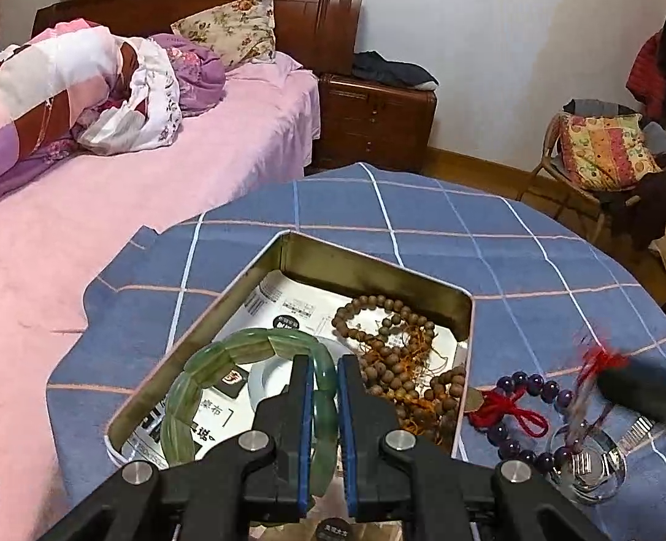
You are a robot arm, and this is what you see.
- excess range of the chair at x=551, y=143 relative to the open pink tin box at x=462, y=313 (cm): 102.2
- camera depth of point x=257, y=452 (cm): 7.3
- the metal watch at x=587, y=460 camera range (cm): 18.8
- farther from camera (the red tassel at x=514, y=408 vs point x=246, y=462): red tassel at x=514, y=408
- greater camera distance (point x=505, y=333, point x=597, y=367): point x=505, y=333
